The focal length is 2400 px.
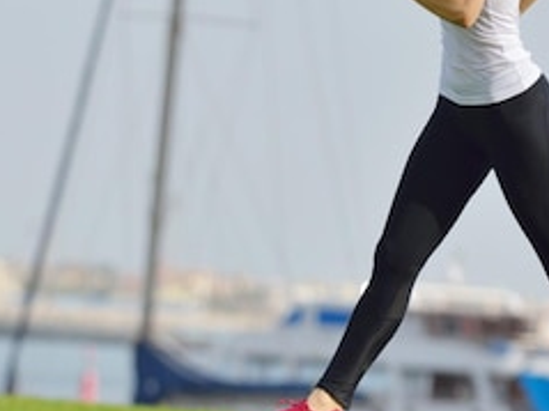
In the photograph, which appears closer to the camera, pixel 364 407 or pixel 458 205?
pixel 458 205

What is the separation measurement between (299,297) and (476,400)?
28.6ft

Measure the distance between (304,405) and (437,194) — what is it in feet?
2.58

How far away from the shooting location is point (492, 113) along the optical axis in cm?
728

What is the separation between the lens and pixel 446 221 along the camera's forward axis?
7.53m

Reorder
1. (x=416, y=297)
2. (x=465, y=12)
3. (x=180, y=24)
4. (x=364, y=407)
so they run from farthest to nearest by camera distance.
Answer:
1. (x=416, y=297)
2. (x=364, y=407)
3. (x=180, y=24)
4. (x=465, y=12)

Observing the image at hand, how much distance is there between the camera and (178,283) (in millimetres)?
41808

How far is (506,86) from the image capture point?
286 inches

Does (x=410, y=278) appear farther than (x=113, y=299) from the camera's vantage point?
No

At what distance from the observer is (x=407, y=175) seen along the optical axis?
7493 millimetres

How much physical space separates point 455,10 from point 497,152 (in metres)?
0.48

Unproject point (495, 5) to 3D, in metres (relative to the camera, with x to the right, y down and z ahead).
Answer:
(0.66, -0.60, 7.27)

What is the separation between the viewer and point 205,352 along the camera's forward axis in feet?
159

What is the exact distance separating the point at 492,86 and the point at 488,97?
0.04 m

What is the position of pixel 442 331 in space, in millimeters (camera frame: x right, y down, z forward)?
(3263, 2458, 47236)

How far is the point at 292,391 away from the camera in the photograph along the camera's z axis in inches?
1398

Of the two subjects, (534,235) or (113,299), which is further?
(113,299)

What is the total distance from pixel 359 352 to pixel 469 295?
44.1 m

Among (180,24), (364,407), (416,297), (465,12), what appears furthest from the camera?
(416,297)

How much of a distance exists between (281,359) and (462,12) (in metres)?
38.7

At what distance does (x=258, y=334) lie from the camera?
4656 cm

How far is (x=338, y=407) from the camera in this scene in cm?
759

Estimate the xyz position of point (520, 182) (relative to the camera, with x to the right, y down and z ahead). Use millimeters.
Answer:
(741, -70, 7307)
